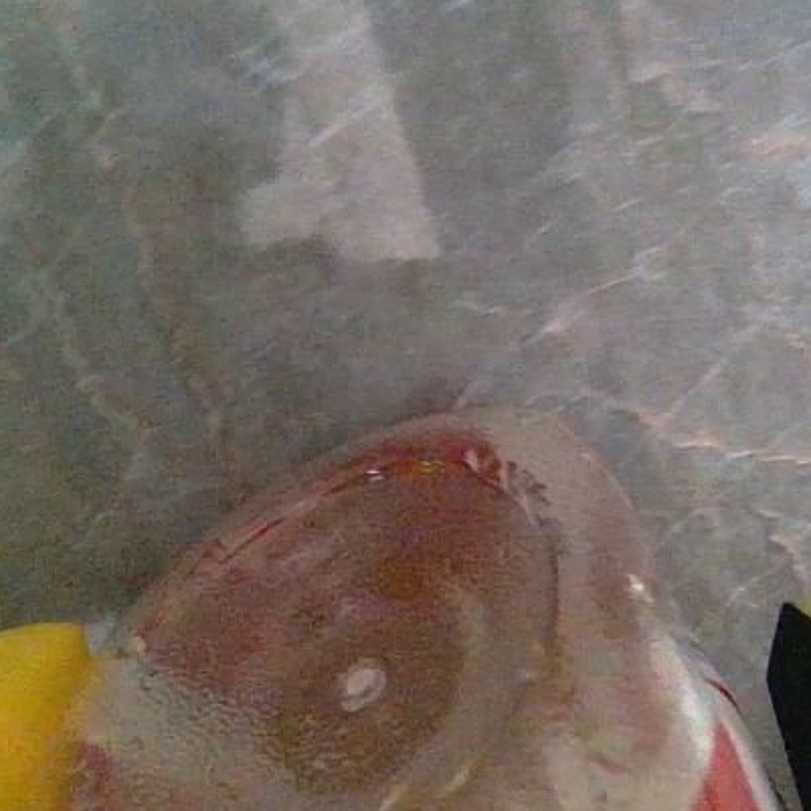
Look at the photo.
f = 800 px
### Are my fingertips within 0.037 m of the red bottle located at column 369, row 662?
Yes.

